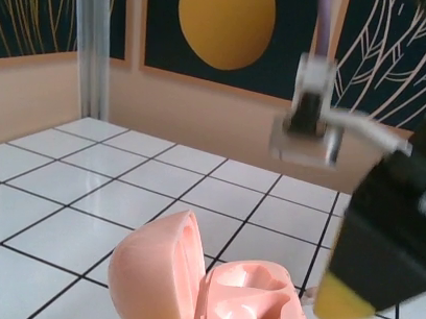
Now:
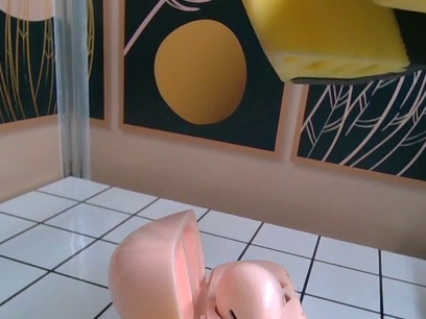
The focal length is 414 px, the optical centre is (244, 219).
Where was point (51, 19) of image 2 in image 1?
out of view
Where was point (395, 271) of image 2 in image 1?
hidden
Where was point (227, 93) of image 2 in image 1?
[253, 37]
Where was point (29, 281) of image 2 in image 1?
[45, 214]
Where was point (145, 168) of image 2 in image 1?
[164, 113]
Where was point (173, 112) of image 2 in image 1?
[196, 55]
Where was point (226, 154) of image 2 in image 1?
[248, 103]
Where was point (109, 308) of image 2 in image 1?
hidden
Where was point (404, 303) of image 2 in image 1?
hidden
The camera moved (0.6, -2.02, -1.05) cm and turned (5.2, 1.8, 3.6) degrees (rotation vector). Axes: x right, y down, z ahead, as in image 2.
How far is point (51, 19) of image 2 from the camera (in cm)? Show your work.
In image 1: out of view, so can't triangulate
Depth ~ 73.5 cm
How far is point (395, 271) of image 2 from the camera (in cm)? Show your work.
In image 1: hidden, so can't triangulate
Depth ~ 61.9 cm
